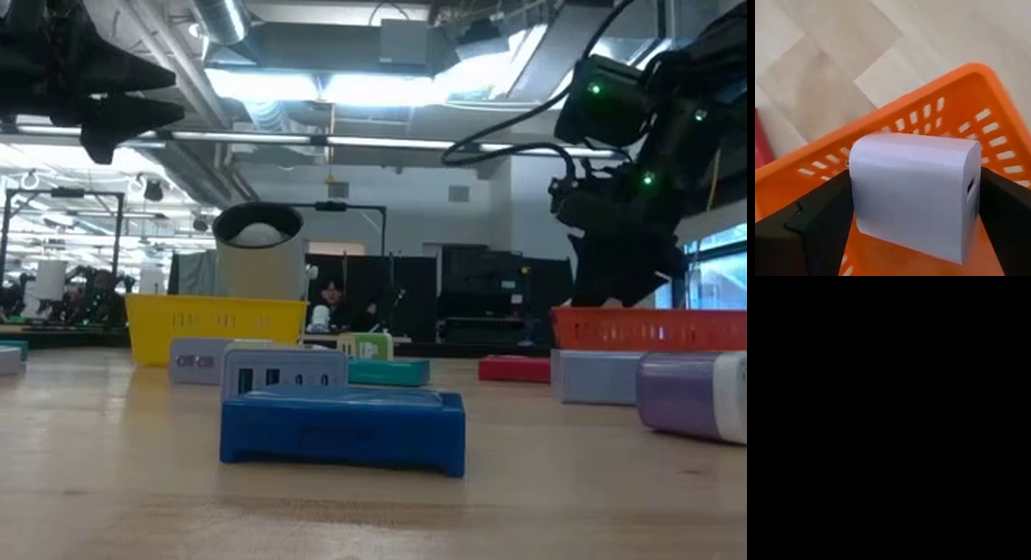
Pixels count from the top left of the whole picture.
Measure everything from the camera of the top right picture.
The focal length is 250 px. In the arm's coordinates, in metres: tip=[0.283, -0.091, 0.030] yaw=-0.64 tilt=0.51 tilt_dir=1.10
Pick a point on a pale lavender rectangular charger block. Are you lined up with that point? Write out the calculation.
Pale lavender rectangular charger block: pixel (914, 193)
Spot straight below the gripper: (918, 180)
Error right in the image ≈ -0.001 m
Error up in the image ≈ -0.005 m
Image right, in the arm's axes = (cos(yaw), sin(yaw)) = (cos(-0.64), sin(-0.64)) = (0.802, -0.597)
Image up, in the arm's axes = (-sin(yaw), cos(yaw)) = (0.597, 0.802)
Move = error right · image right + error up · image up = -0.001 · (0.802, -0.597) + (-0.005) · (0.597, 0.802) = (-0.004, -0.003) m
Goal = tip + move = (0.283, -0.091) + (-0.004, -0.003) = (0.279, -0.094) m
Length of the move = √((-0.004)² + (-0.003)²) = 0.005 m
Lined up (within 0.02 m)? 0.005 < 0.02, so yes
